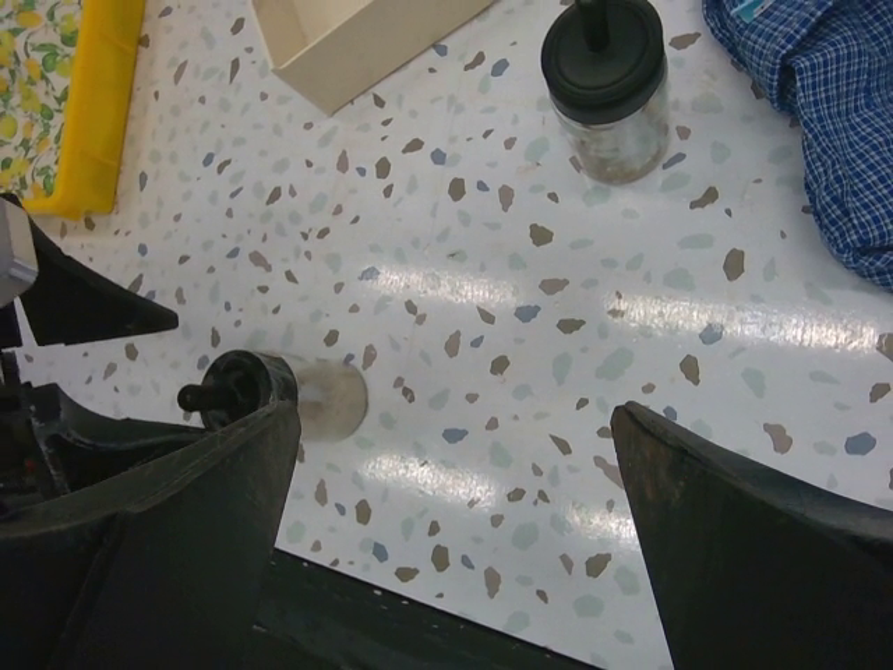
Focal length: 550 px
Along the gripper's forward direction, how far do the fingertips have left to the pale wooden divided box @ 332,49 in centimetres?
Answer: About 35.0 cm
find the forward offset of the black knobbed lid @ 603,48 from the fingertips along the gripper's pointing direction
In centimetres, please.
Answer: About 20.9 cm
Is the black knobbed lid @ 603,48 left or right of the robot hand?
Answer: Right
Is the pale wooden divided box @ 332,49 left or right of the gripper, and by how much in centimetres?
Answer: 9.3 cm to the left
